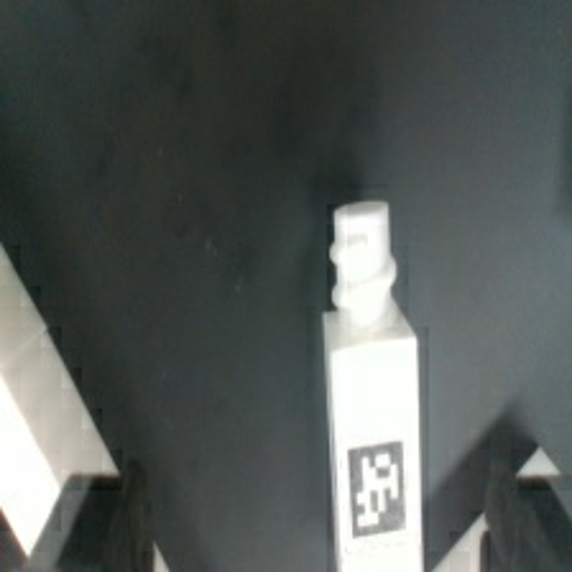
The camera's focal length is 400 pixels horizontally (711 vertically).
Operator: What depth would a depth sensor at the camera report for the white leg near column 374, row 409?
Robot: approx. 14.4 cm
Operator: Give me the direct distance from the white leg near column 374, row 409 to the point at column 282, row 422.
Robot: approx. 4.4 cm
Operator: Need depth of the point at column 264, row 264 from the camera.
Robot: approx. 16.7 cm
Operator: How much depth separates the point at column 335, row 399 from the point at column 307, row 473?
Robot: approx. 3.0 cm
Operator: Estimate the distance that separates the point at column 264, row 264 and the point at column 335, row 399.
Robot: approx. 4.5 cm
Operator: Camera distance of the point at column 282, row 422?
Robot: approx. 17.2 cm
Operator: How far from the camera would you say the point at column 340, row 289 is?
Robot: approx. 15.0 cm
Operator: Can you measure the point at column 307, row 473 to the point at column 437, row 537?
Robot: approx. 6.2 cm
